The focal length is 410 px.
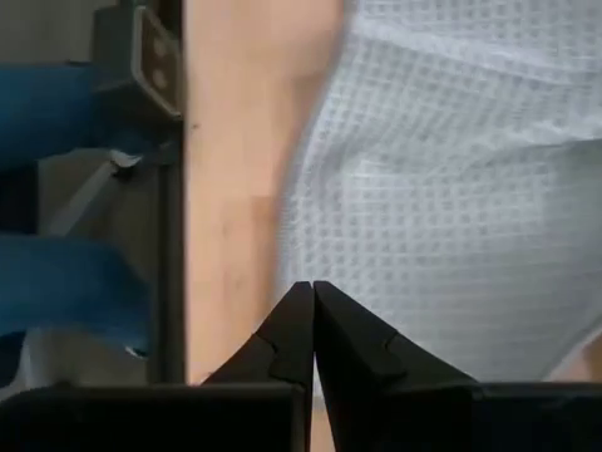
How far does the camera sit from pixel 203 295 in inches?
8.04

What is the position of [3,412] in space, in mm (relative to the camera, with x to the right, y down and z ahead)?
(-26, 16, 34)

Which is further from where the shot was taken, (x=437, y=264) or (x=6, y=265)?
(x=6, y=265)

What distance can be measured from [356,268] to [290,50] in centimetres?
12.8

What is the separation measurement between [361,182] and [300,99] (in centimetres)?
5.8

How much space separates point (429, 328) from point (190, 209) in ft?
0.43

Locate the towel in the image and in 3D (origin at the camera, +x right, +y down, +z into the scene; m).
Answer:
(484,188), at (0.087, -0.018, 0.200)

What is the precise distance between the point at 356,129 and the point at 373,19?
0.07 metres

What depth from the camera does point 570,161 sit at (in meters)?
0.20

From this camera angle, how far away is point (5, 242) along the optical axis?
21.54 inches

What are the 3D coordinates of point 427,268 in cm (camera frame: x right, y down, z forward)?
(5.8, 2.0, 19.4)

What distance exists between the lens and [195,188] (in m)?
0.22

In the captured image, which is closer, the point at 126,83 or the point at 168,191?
the point at 126,83

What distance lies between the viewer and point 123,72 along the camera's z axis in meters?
0.18

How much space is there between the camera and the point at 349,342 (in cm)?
7.2

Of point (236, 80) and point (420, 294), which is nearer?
point (420, 294)

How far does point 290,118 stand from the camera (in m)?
0.22

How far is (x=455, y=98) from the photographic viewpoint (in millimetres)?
212
